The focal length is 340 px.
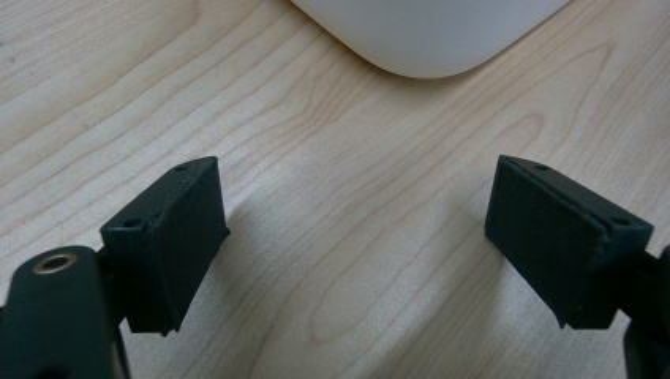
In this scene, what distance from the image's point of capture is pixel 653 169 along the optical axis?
11.2cm

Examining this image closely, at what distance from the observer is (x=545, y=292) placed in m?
0.07

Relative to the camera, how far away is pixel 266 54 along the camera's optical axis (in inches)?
5.12

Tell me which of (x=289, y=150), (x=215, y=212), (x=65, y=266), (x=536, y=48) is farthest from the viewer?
(x=536, y=48)

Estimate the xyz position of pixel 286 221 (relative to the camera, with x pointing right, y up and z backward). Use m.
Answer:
(-0.014, -0.010, -0.103)

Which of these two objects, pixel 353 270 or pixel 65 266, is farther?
pixel 353 270

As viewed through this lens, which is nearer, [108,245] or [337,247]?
[108,245]

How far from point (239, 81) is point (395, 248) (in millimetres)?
81

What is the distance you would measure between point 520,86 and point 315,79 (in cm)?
7.6

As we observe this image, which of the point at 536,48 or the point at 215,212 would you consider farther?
the point at 536,48

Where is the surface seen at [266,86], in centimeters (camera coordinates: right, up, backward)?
(-2.4, 3.7, -12.4)

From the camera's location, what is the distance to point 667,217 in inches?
4.15

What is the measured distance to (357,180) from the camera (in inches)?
4.29

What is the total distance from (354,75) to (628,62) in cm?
10.7

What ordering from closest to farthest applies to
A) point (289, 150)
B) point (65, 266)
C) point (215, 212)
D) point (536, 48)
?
point (65, 266) < point (215, 212) < point (289, 150) < point (536, 48)

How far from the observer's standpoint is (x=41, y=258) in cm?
6.2

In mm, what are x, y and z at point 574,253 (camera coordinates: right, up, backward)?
(46, -12, -65)

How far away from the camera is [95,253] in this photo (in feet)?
0.21

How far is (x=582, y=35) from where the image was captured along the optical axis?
0.14 meters

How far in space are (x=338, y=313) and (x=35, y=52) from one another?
148 mm

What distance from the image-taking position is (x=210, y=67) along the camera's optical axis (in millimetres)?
127

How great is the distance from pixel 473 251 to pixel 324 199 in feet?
0.15

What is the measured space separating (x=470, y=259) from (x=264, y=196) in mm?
64
